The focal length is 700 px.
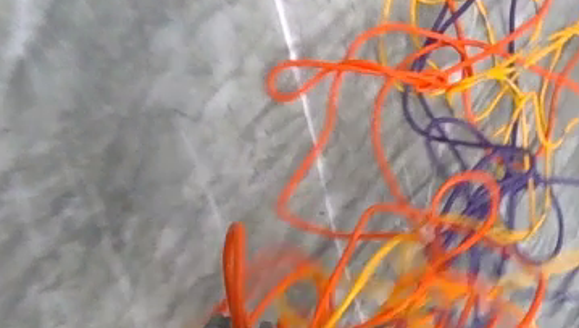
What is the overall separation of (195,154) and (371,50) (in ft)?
0.240

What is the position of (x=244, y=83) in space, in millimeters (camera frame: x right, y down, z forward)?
(-14, -25, 223)

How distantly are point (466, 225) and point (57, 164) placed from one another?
15.1cm

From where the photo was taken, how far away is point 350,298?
0.787 feet

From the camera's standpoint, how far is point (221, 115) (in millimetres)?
220

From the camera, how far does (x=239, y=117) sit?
222 millimetres

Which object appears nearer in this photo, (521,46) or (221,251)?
(221,251)

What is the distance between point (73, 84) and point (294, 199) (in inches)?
3.06

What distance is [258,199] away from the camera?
0.225 meters

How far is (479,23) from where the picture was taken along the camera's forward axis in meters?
0.268

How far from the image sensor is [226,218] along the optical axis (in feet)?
0.720

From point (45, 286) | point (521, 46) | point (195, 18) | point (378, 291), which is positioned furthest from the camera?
point (521, 46)

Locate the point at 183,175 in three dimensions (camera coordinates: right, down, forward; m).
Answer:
(-0.032, 0.004, 0.213)

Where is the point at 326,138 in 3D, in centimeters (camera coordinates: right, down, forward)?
(1.2, -0.8, 23.7)

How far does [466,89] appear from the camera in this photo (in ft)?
0.869

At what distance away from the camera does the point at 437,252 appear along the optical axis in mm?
258

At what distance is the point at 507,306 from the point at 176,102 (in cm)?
15.4

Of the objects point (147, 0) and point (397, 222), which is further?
point (397, 222)

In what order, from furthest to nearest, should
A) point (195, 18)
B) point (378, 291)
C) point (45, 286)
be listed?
point (378, 291)
point (195, 18)
point (45, 286)

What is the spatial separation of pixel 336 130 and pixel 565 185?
0.364 ft

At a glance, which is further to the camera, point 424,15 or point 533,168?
point 533,168

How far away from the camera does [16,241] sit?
19.1 centimetres

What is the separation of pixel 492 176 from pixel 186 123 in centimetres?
12.4
